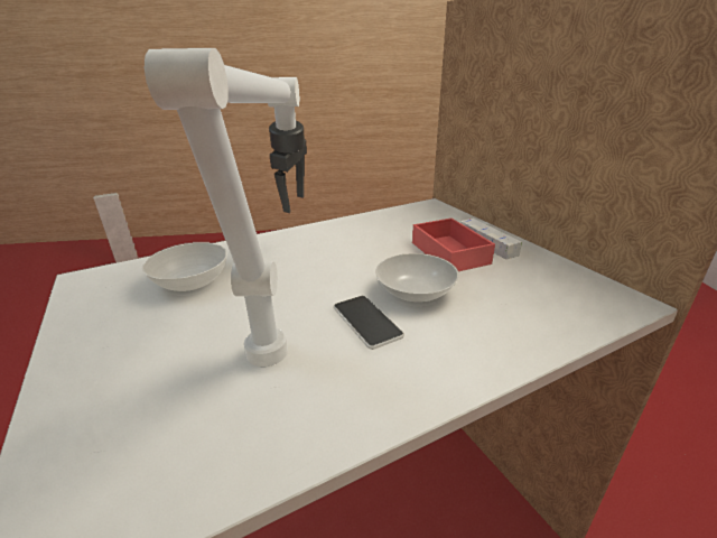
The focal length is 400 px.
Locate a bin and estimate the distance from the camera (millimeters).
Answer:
[454, 241], 1068 millimeters

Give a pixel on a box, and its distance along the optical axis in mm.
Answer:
(502, 241), 977 mm

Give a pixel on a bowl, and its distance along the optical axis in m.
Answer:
(417, 276), 0.896 m

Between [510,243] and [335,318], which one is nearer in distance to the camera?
[335,318]

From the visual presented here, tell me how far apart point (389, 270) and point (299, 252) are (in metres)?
0.271

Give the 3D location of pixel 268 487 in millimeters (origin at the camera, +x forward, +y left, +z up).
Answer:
(475, 108, -261)

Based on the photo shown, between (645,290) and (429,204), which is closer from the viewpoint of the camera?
(645,290)

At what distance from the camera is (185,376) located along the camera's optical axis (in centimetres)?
64.3

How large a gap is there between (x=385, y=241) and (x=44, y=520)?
848 millimetres

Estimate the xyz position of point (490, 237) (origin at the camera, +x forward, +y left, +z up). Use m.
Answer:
(1.008, -0.335, 0.081)

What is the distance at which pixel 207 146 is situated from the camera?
418 millimetres

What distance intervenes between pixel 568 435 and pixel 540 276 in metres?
0.517

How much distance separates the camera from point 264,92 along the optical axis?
0.589 m

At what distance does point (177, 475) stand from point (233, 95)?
18.34 inches

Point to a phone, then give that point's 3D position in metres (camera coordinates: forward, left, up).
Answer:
[369,322], at (0.747, -0.020, -0.100)

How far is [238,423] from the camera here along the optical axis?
558 mm

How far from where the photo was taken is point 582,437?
41.83 inches

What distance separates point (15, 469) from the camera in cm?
50.2

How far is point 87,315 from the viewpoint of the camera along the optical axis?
79.9 centimetres

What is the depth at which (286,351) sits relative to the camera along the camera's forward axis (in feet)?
2.208

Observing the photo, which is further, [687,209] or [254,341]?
[687,209]
